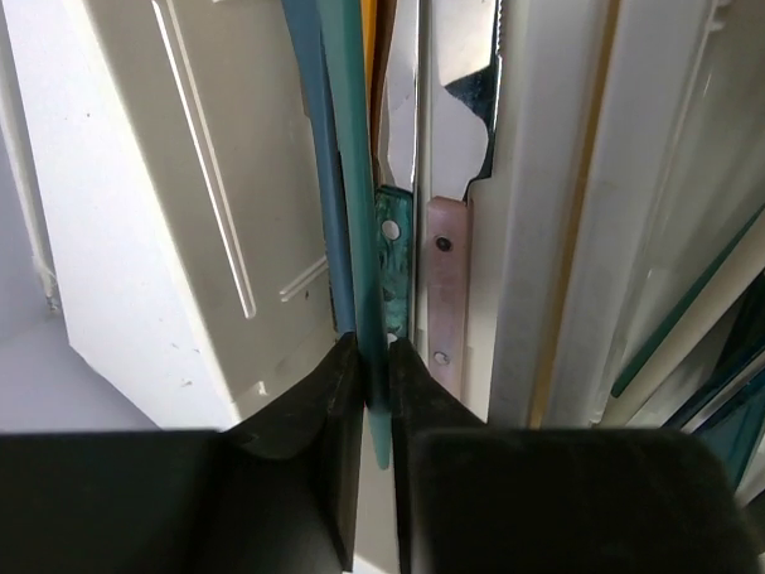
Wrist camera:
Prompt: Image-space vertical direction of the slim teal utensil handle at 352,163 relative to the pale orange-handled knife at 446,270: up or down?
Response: Up

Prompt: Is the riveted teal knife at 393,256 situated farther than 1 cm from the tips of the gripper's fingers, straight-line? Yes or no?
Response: Yes

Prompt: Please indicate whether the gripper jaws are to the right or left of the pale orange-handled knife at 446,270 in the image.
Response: Left

